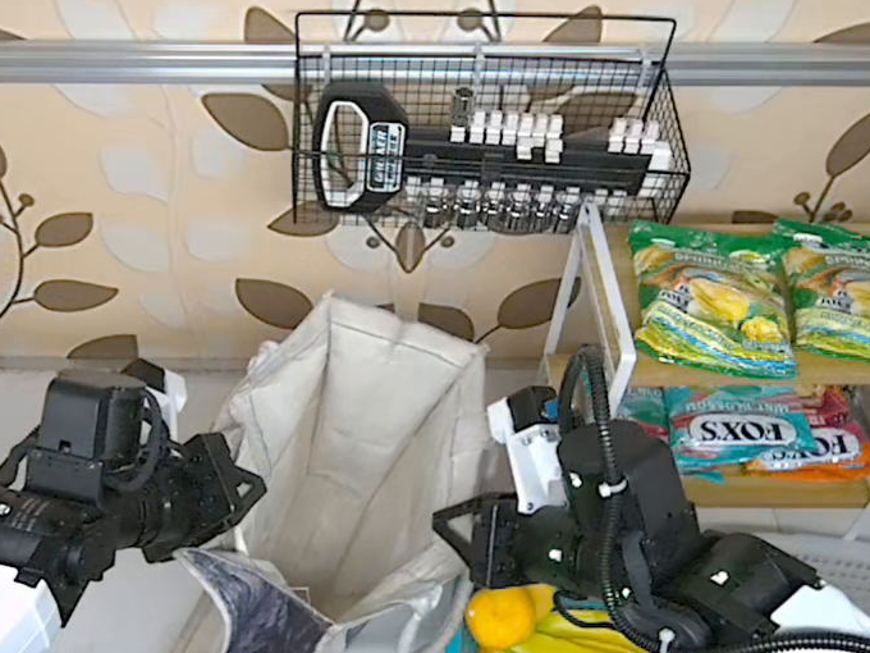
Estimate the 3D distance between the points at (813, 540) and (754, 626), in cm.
46.3
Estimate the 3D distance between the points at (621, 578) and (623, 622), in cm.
2.8
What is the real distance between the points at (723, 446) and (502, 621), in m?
0.27
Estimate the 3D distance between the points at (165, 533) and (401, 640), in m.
0.20
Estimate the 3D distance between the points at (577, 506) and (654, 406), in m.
0.38
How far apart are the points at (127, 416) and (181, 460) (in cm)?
9.4
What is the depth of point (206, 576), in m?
0.70
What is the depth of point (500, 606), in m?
0.86
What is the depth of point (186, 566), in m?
0.70
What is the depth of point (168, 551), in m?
0.71
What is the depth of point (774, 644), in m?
0.52
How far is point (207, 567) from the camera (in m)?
0.71
